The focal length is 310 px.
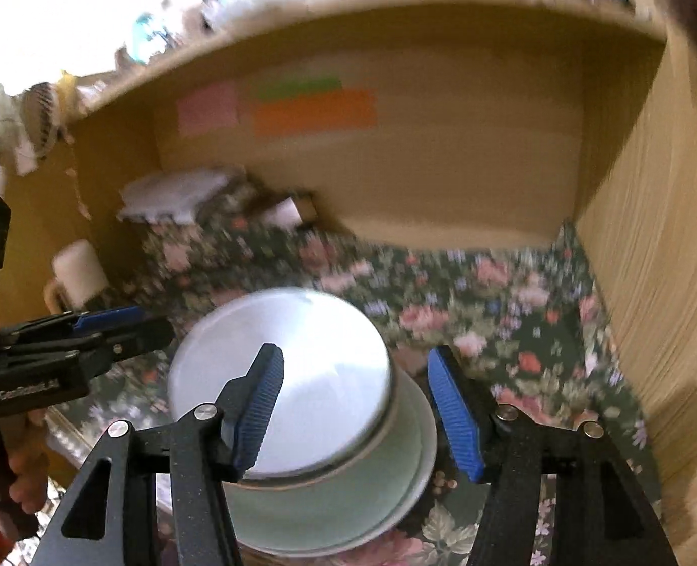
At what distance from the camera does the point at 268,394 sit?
3.79 inches

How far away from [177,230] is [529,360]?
493 millimetres

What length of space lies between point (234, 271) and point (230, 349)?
27.1cm

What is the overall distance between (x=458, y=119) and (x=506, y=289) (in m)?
0.247

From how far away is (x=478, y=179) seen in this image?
417mm

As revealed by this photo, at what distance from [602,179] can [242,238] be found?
49.7cm

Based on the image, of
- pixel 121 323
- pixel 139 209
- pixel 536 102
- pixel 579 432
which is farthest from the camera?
pixel 139 209

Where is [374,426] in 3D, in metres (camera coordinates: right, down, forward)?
(0.014, 0.076, 0.154)

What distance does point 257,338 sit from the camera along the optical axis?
23.9 cm

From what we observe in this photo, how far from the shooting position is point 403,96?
0.381m

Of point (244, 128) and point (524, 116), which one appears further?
point (244, 128)

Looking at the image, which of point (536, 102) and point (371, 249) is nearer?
point (536, 102)

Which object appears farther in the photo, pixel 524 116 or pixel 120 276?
pixel 120 276

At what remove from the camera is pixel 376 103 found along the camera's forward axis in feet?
1.303

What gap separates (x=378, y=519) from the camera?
146mm

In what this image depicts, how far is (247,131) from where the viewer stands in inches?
18.34

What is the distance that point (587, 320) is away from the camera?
0.269 m

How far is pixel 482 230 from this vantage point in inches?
18.01

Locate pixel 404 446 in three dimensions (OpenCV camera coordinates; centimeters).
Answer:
(3.8, 11.2, 19.0)

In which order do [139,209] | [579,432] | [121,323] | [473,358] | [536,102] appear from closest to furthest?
[579,432]
[121,323]
[473,358]
[536,102]
[139,209]

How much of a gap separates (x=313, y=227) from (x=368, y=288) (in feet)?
0.499

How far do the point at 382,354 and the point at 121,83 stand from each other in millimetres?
410

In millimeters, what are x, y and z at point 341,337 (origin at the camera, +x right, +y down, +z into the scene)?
(-5, 39, 224)
